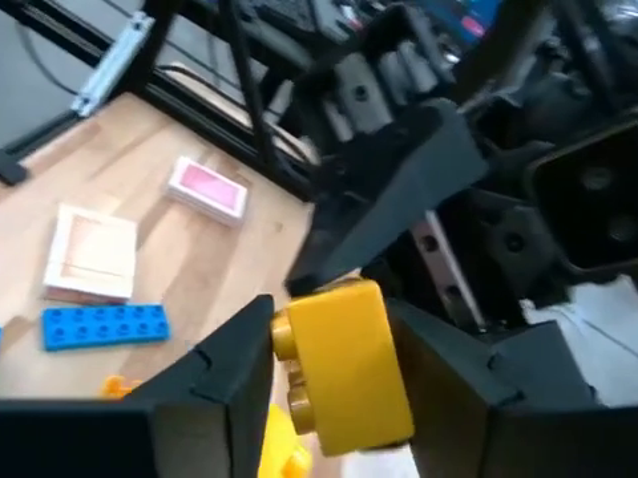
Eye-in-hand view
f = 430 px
Query: In terms of distance from the camera, does pixel column 65, row 311 exceed pixel column 367, row 331? (Y/N)
Result: Y
Query: Which of pixel column 251, row 25 and pixel column 60, row 310 is at the greater distance from the camera?
Result: Pixel column 251, row 25
Query: How long would a straight line from pixel column 251, row 25 to pixel column 370, row 154 be in millimetres? A rough figure will do.
Result: 876 millimetres
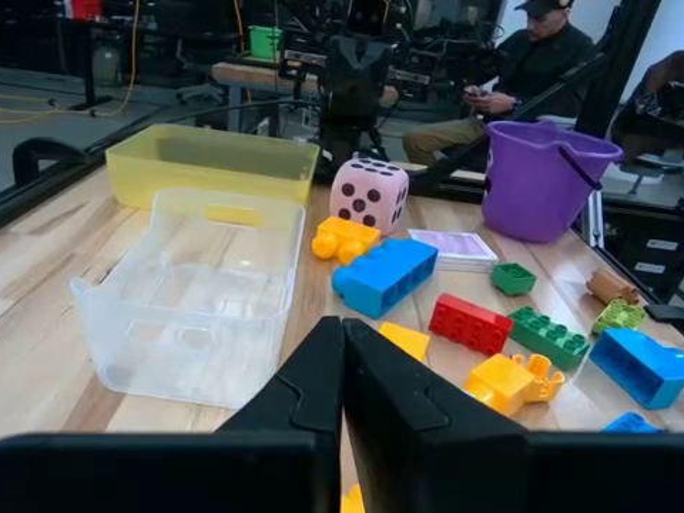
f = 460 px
Query: In terms of distance from the camera, does pixel column 539, row 314 exceed pixel column 418, row 158? (Y/N)
Result: N
Query: Which of pixel column 198, row 362 and pixel column 663, row 146 is at the greater distance from the camera?
Result: Pixel column 663, row 146
Query: How long would a straight line from pixel column 32, row 43 to pixel column 342, row 277 be in millimetres? A rough figure will do.
Result: 5523 millimetres
